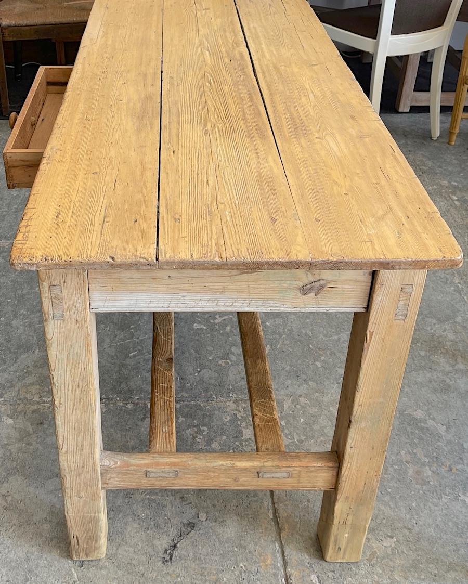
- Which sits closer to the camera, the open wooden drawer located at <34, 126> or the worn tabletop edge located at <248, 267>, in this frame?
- Pretty sure it's the worn tabletop edge.
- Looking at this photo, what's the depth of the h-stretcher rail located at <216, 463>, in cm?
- Maybe 209.0 centimeters.
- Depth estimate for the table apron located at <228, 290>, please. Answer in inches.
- Estimated at 72.2 inches.
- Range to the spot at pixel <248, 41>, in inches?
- The camera is 105.6 inches from the spot at pixel <248, 41>.
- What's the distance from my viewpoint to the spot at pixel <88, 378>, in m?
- Somewhere near 1.924 meters.
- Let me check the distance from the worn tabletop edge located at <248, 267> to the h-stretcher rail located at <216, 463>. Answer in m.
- Somewhere around 0.537 meters.
